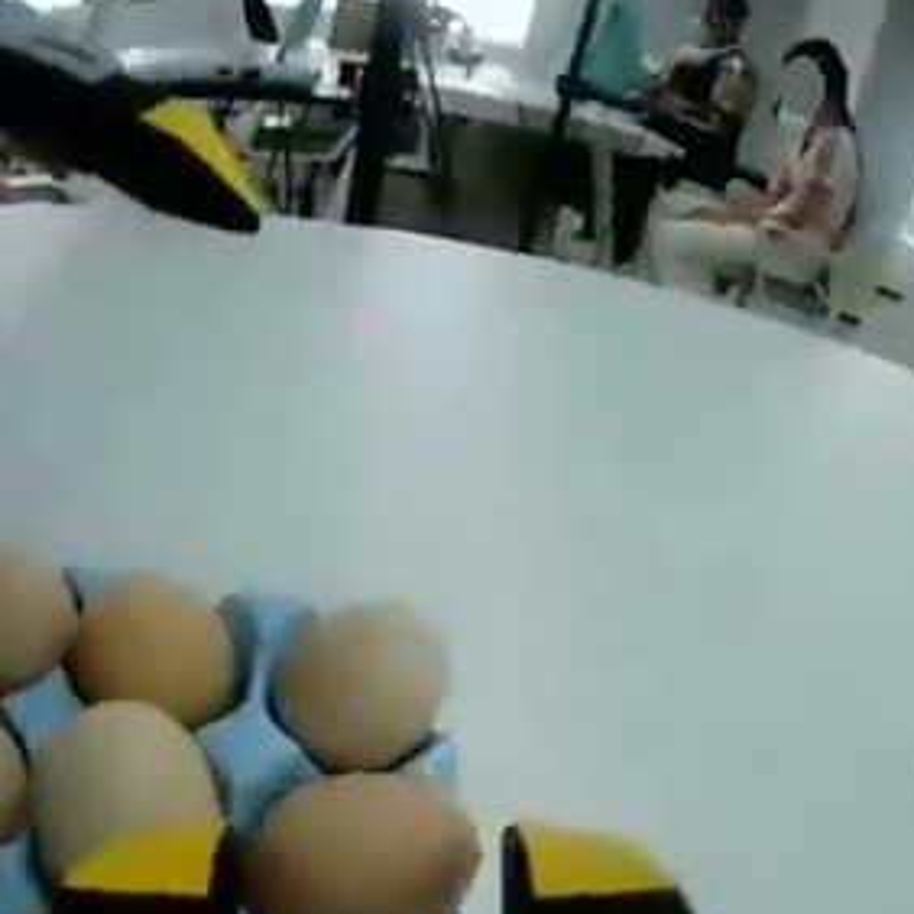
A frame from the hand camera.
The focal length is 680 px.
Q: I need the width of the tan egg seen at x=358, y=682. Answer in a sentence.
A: For the tan egg seen at x=358, y=682, the width is 0.038 meters.
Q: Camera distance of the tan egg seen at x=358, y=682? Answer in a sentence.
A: The range from the camera to the tan egg seen at x=358, y=682 is 0.149 meters.
